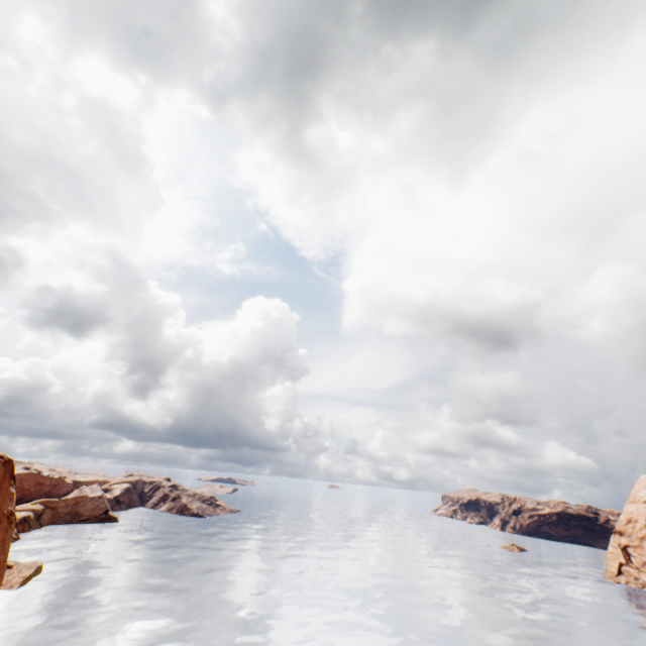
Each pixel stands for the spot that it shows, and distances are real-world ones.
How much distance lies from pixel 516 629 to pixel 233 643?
43.6 meters

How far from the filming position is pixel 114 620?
1676 inches

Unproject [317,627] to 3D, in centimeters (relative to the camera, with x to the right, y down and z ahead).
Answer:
(-78, 4296, 4559)

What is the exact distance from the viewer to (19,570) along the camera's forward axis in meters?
52.6

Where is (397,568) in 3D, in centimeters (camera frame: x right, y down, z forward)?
(1756, 5816, 7644)

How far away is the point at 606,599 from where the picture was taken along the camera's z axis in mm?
68688

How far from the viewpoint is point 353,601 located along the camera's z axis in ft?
183

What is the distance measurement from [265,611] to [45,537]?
62.8m

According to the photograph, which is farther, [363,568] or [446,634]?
[363,568]

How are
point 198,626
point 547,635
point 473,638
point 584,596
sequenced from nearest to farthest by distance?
point 198,626, point 473,638, point 547,635, point 584,596

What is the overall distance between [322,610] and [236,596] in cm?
1435

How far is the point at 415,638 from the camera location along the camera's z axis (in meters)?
45.0

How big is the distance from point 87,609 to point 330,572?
44371 mm

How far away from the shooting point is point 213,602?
5044cm

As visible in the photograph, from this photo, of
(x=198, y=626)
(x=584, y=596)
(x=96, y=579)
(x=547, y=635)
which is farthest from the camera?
(x=584, y=596)

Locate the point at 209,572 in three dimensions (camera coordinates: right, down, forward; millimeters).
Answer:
(-22039, 48485, 62688)

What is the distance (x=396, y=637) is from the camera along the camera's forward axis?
44781mm

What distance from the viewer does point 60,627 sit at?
39750mm

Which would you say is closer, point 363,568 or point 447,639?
point 447,639

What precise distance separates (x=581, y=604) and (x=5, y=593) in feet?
331

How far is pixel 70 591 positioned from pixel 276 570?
35.6 metres

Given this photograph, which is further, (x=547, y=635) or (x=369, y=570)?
(x=369, y=570)

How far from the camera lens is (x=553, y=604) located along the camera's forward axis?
207 feet
